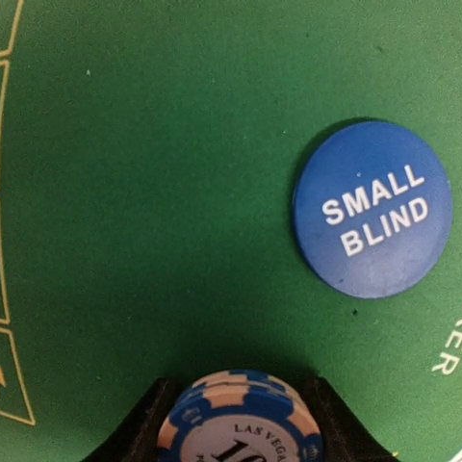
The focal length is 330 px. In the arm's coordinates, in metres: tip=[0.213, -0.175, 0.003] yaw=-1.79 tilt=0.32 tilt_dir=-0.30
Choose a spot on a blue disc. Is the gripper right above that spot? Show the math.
Blue disc: pixel (373, 192)
Spot straight below the gripper: (240, 392)
Error right in the picture: about 0.036 m
Error up in the picture: about 0.061 m
Picture right, in the arm's axes = (cos(yaw), sin(yaw)) = (cos(-1.79), sin(-1.79)) = (-0.217, -0.976)
Picture up, in the arm's axes = (-sin(yaw), cos(yaw)) = (0.976, -0.217)
Move = error right * picture right + error up * picture up = 0.036 * (-0.217, -0.976) + 0.061 * (0.976, -0.217) = (0.052, -0.048) m
New position = tip + move = (0.213, -0.175) + (0.052, -0.048) = (0.265, -0.223) m
Length of the move = sqrt(0.052^2 + (-0.048)^2) = 0.071 m
Lined up (within 0.02 m)? 0.071 >= 0.02, so no
